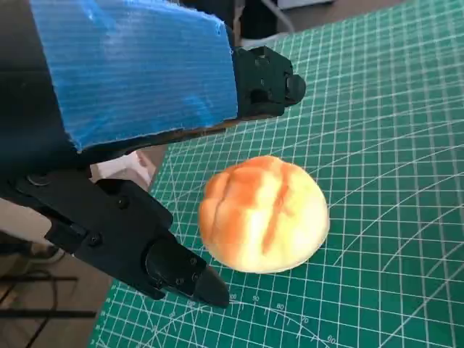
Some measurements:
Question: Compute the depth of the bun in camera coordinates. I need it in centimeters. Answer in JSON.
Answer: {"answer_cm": 15.1}

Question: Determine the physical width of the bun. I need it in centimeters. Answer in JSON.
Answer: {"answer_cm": 7.5}

